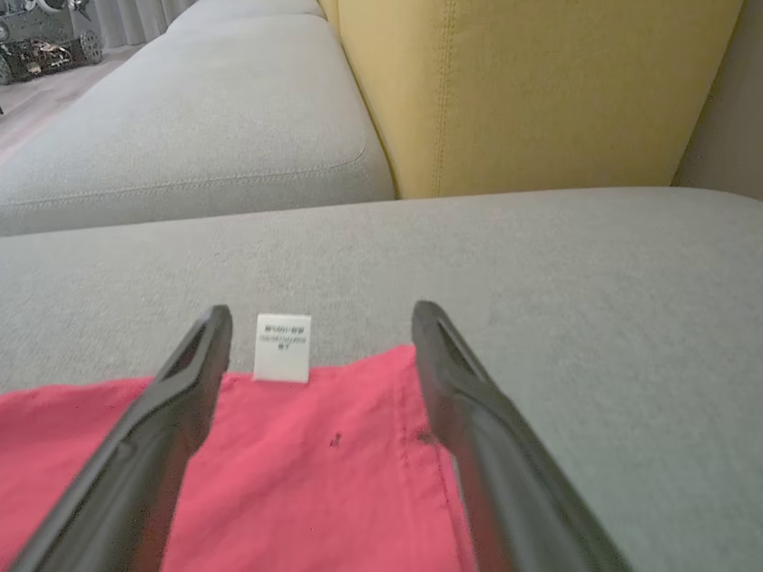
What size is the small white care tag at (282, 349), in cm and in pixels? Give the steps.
True size: about 3.2 cm
Endpoints: (281, 381), (284, 314)
Apparent size = sqrt((284 - 281)^2 + (381 - 314)^2) = 67 px
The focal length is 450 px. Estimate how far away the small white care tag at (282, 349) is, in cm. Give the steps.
Distance from the camera = focal length * true size / apparent size = 450 * 3.2 / 67 = 21.5 cm
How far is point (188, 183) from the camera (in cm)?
54.7
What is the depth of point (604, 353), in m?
0.225
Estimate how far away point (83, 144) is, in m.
0.610
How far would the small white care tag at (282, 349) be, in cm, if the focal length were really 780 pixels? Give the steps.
Distance from the camera = focal length * true size / apparent size = 780 * 3.2 / 67 = 37.3 cm
